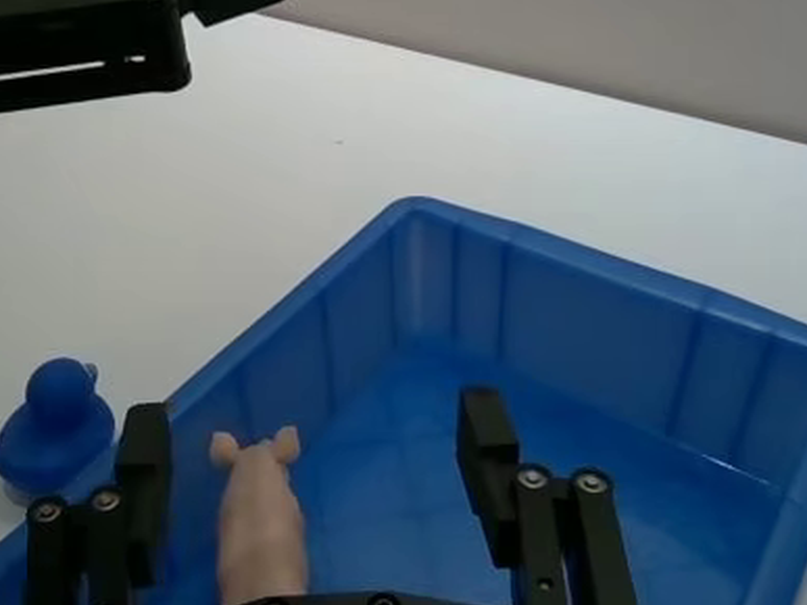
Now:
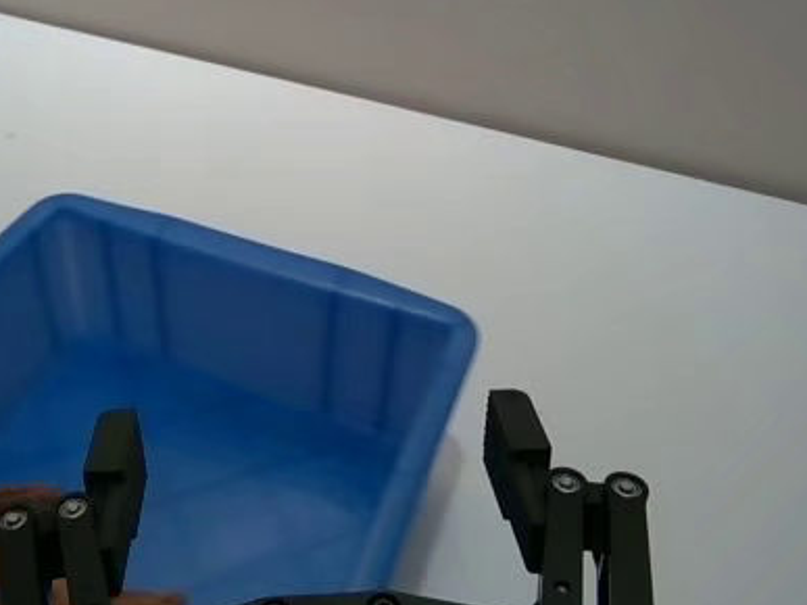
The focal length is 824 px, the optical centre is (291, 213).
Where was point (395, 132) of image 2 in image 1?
[734, 154]
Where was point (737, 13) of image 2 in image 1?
out of view
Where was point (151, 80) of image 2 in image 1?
[469, 94]
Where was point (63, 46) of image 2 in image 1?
[383, 61]
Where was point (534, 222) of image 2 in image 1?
out of view
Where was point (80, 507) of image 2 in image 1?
on the gripper
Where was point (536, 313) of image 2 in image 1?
out of view
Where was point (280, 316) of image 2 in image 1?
[633, 331]
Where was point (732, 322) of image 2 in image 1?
out of view
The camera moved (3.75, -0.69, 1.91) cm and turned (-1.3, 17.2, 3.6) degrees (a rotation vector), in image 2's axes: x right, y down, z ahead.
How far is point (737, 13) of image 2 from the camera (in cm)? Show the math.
Match in image 1: out of view, so can't triangulate
Estimated depth ≈ 42.4 cm
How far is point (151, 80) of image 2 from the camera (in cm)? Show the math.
Match in image 1: (469, 94)
Lens distortion: small
Without the rotation = (469, 94) rotated by (1.3, -17.2, -3.6) degrees = (211, 74)
Shift in x = 211 - 151 = 60 px
Pixels from centre = 211 - 291 = -80 px
Depth = (focal length · move right - pixels from centre · move ahead) / shift = (824 · 3.75 - (-80) · 1.91) / 60 = (3090 - (-152.8)) / 60 = 3242.8 / 60 = 54.0 cm
